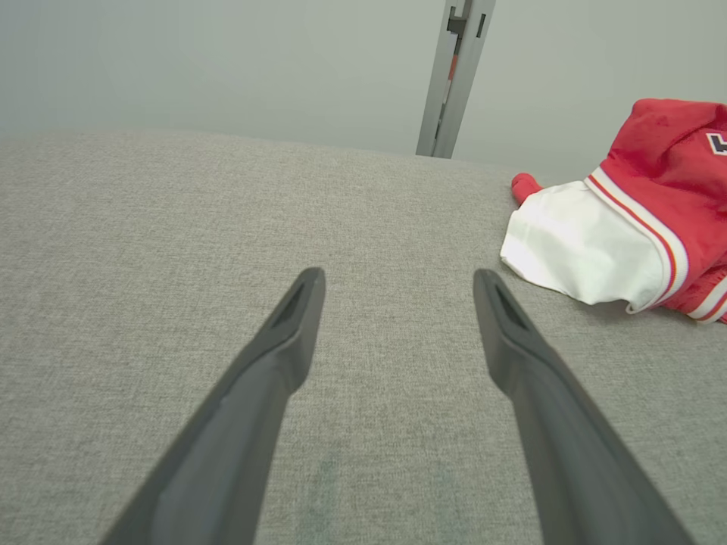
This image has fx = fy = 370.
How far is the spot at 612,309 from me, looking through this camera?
23.6 centimeters.
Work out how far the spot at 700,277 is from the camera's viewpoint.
22.2 centimeters.
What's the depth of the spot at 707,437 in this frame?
17.8 centimeters.
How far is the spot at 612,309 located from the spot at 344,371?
18.5 centimeters.
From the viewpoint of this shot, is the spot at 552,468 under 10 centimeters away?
Yes.
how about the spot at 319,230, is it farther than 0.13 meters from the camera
Yes.
